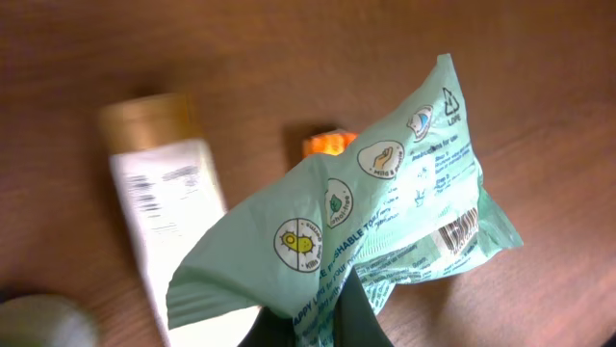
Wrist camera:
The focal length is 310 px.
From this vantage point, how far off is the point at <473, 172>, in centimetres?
The point at <473, 172> sits about 10 centimetres away.
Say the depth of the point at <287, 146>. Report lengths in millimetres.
246 millimetres.
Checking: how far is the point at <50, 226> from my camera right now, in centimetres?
19 centimetres, roughly.
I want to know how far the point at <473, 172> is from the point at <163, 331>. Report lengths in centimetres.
About 22 centimetres.
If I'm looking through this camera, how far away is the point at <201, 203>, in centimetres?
Its depth is about 18 centimetres.
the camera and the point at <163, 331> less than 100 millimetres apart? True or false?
False
